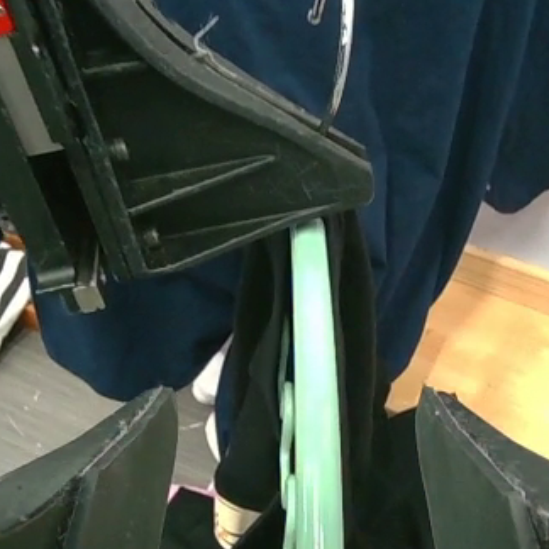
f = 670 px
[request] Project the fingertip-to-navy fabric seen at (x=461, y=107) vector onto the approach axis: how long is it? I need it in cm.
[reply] 38.8cm
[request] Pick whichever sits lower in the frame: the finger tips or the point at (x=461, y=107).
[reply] the finger tips
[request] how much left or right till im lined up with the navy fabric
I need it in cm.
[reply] right: 12.7cm
